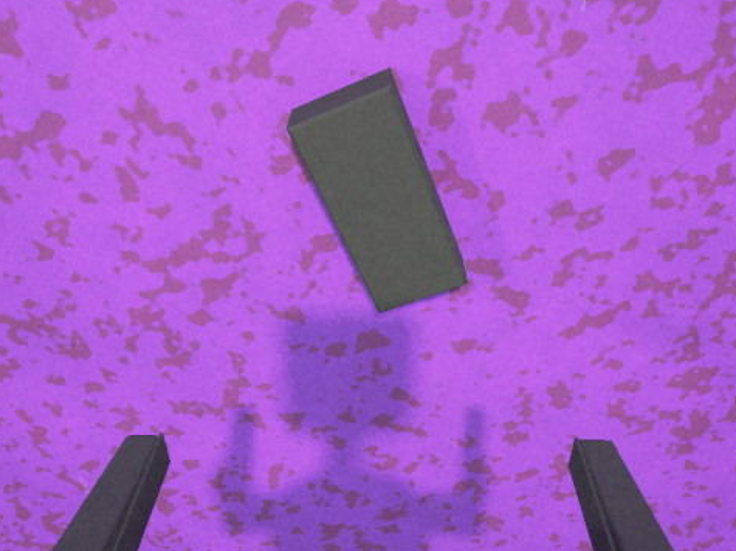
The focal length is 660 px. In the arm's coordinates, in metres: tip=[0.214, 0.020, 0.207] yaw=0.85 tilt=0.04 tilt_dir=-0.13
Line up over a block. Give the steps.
Block: at (378, 191)
Spot straight below the gripper: (369, 212)
Offset right in the image ≈ 0.003 m
Offset up in the image ≈ 0.008 m
Image right, in the arm's axes = (cos(yaw), sin(yaw)) = (cos(0.85), sin(0.85)) = (0.660, 0.751)
Image up, in the arm's axes = (-sin(yaw), cos(yaw)) = (-0.751, 0.660)
Move = offset right × image right + offset up × image up = 0.003 × (0.660, 0.751) + 0.008 × (-0.751, 0.660) = (-0.004, 0.008) m
New position = tip + move = (0.214, 0.020) + (-0.004, 0.008) = (0.210, 0.028) m
Length of the move = √((-0.004)² + 0.008²) = 0.009 m
Already lined up (within 0.02 m)? 0.009 < 0.02, so yes
